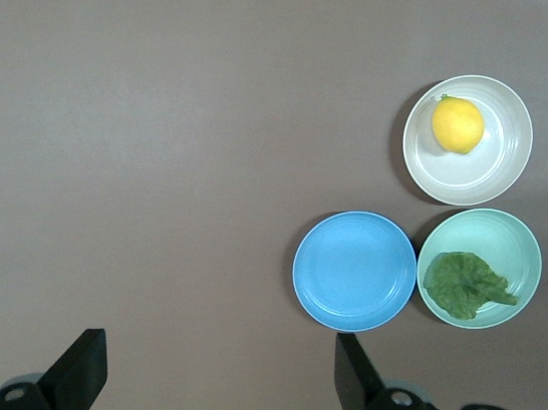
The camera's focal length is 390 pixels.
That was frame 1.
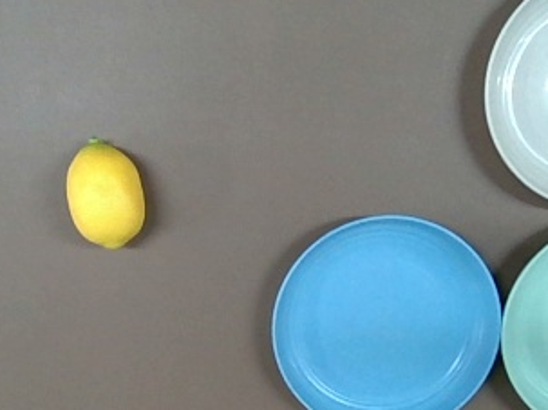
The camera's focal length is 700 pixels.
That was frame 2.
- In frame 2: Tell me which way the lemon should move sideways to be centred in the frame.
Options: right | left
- right
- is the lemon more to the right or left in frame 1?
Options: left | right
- right
